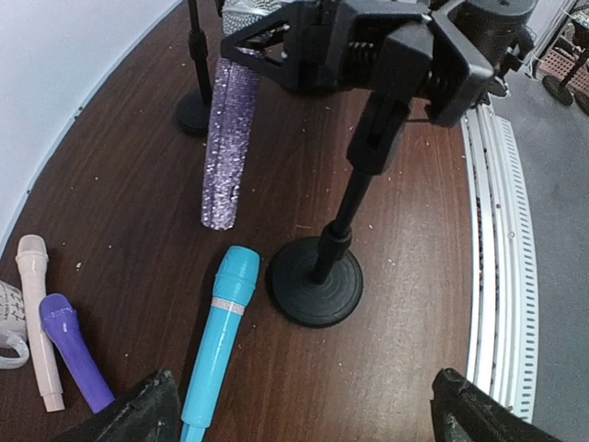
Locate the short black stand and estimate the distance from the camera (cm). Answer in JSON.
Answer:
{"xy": [317, 285], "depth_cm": 34.3}

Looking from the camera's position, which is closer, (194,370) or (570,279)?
(194,370)

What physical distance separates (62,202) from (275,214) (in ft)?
1.11

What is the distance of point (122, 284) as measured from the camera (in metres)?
0.34

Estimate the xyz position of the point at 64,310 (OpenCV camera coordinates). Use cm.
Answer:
(-27.9, 9.4, 28.2)

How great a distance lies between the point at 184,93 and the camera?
47.9 centimetres

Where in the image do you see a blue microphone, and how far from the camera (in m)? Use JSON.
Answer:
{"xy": [221, 341], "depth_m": 0.296}

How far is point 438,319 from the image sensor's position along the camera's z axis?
353 millimetres

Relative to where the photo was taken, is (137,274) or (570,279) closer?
(137,274)

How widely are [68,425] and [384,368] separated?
401mm

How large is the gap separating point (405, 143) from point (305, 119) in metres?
0.17

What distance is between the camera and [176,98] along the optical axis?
0.47 m

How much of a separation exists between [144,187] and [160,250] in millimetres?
104

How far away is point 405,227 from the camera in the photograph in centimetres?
40.2

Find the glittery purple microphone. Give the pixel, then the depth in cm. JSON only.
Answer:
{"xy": [229, 137], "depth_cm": 26.1}

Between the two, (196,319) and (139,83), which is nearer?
(196,319)

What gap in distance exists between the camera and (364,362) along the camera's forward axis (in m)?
0.33

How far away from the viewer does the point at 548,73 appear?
2.093 ft

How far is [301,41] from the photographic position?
0.590 feet

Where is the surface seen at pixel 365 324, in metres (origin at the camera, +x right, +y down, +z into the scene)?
(0.074, 0.110, 0.346)
